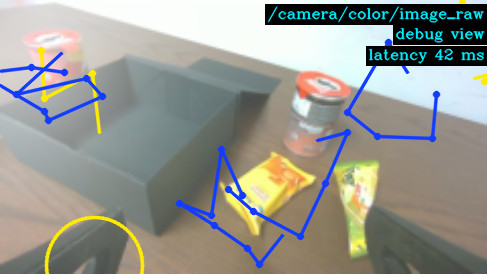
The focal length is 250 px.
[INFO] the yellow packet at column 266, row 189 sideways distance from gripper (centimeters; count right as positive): +3
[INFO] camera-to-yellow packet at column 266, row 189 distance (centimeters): 27
